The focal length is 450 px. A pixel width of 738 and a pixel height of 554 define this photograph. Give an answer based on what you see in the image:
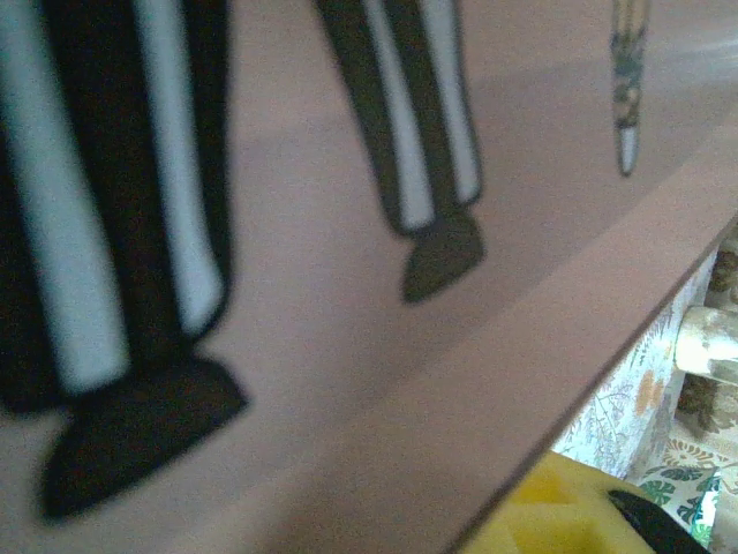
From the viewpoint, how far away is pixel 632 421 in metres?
0.36

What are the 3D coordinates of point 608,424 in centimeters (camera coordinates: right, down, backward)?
(16.7, 10.4, -31.7)

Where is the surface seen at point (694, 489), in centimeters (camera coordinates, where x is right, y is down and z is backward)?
(23.8, 15.7, -32.8)

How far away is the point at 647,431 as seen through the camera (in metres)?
0.40

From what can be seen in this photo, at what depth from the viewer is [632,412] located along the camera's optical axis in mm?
353

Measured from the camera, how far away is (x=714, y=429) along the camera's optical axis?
47.9cm

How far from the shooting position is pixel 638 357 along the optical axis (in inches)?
13.23

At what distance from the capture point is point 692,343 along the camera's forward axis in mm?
398

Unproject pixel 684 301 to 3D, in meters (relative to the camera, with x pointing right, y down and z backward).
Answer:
(0.281, 0.022, -0.401)

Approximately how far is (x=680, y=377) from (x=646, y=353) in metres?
0.14

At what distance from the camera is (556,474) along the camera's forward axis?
0.218 feet

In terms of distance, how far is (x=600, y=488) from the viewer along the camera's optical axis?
0.204ft

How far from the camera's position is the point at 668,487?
33.4cm
